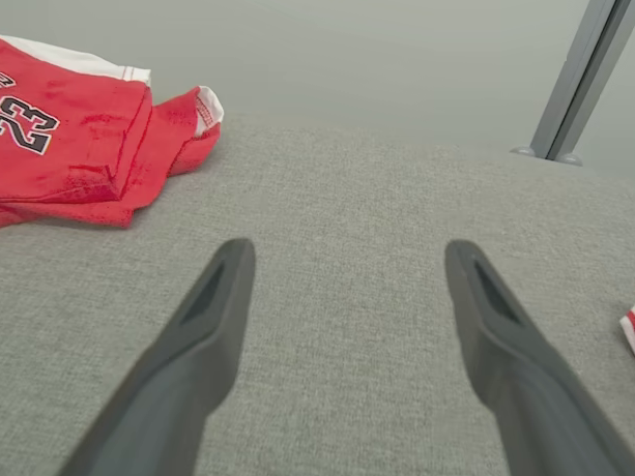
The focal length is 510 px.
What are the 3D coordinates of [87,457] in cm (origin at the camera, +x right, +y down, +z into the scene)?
(-2.8, 2.7, 6.4)

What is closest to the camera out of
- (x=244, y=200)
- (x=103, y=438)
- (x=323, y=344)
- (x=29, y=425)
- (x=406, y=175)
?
(x=103, y=438)

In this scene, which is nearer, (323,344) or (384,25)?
(323,344)

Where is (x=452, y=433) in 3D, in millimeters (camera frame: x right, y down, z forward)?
(52, 75, 192)

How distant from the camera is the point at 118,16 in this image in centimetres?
68.5

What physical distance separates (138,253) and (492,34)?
0.538 metres

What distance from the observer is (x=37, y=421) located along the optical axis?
18.7cm

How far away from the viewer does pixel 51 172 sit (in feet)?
0.904

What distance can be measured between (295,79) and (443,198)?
432 millimetres

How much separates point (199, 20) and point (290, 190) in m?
0.463

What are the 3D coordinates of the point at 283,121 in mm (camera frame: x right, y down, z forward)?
(-26, -90, 392)

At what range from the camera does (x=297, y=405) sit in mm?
197

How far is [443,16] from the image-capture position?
607 millimetres

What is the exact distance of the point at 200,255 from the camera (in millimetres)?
255

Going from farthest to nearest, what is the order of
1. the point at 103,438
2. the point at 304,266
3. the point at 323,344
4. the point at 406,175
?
the point at 406,175, the point at 304,266, the point at 323,344, the point at 103,438

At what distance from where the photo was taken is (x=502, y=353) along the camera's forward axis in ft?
0.248

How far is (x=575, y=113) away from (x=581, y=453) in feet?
2.334

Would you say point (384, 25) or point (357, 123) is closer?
point (384, 25)

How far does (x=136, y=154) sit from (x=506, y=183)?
246 mm

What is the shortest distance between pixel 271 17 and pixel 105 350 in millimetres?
549

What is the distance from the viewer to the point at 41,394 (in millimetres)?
194

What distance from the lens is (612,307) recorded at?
253 mm

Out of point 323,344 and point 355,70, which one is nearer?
point 323,344
